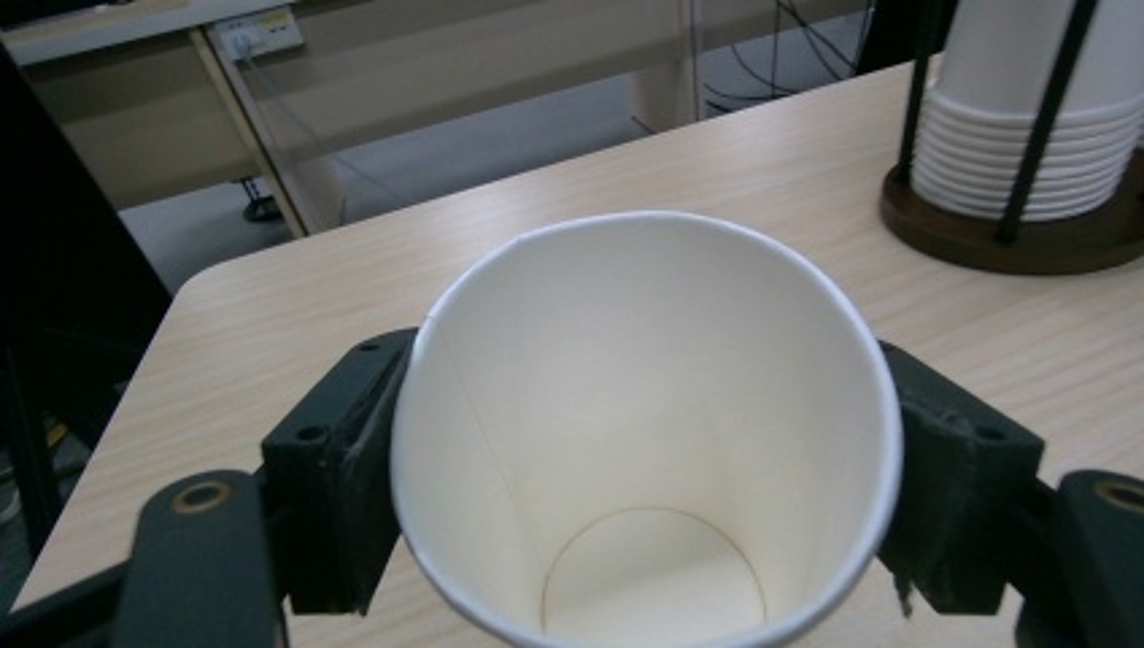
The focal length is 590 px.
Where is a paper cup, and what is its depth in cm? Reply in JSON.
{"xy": [648, 433], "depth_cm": 12.2}
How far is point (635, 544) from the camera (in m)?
0.140
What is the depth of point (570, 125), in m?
2.121
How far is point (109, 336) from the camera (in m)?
1.097
